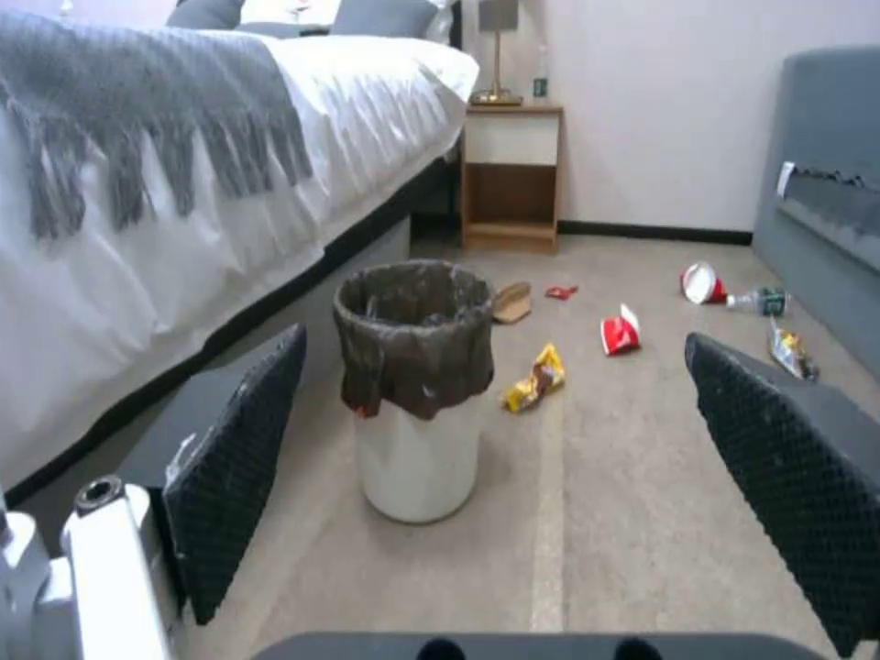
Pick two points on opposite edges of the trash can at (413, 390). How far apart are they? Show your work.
Actual size ≈ 20.5 cm
Edges: (341, 393), (485, 389)
Apparent size = √((485 - 341)² + (393 - 389)²) = 144 px
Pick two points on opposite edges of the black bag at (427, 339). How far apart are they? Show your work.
Actual size ≈ 20.6 cm
Edges: (341, 342), (489, 338)
Apparent size = √((489 - 341)² + (342 - 338)²) = 148 px
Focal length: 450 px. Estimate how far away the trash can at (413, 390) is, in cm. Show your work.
Depth = focal length · actual size / apparent size = 450 · 20.5 / 144 = 64.1 cm
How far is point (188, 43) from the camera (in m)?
0.589
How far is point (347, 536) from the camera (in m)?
0.658
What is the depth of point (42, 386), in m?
0.418
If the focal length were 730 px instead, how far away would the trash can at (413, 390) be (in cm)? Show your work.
Depth = focal length · actual size / apparent size = 730 · 20.5 / 144 = 103.9 cm
